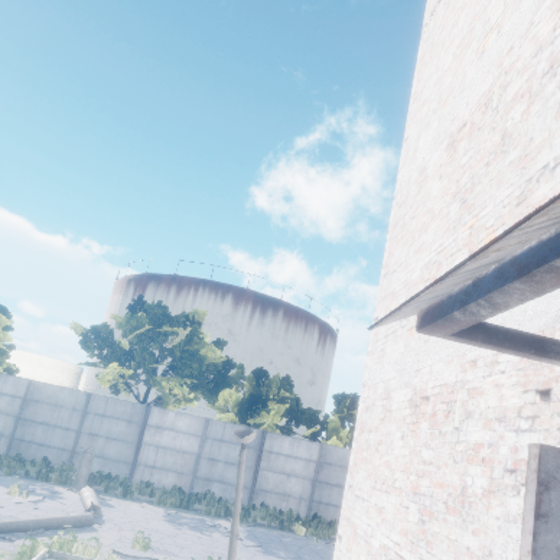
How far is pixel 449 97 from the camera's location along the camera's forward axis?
706cm

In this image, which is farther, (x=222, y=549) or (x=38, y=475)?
(x=38, y=475)

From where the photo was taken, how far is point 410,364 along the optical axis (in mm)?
5691

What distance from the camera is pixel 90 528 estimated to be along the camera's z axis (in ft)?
38.0

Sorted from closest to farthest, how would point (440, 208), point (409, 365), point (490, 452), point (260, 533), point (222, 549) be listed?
point (490, 452)
point (409, 365)
point (440, 208)
point (222, 549)
point (260, 533)

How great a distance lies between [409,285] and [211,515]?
14.6 metres

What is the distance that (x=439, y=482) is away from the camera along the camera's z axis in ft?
13.6

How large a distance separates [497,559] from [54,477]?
19670 millimetres

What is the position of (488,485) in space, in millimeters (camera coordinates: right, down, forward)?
(1617, 1606, 3426)

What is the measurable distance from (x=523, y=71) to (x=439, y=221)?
1791 mm

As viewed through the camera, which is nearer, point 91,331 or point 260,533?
point 260,533

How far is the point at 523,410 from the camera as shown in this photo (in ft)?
10.8

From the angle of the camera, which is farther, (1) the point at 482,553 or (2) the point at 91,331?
(2) the point at 91,331

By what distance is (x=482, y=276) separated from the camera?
130 cm

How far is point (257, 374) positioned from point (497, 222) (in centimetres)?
2546

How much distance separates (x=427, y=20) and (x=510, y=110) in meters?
5.79

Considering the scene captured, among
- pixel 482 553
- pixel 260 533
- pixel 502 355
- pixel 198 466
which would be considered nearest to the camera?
pixel 482 553

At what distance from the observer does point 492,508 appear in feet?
10.8

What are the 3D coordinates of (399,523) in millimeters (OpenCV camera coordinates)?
(1299, 2661, 4745)

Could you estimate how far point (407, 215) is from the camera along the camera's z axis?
755cm

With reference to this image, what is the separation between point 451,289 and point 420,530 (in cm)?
381

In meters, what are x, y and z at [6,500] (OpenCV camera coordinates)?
(-8.05, 6.51, 12.74)

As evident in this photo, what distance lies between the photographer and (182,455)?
2138 centimetres
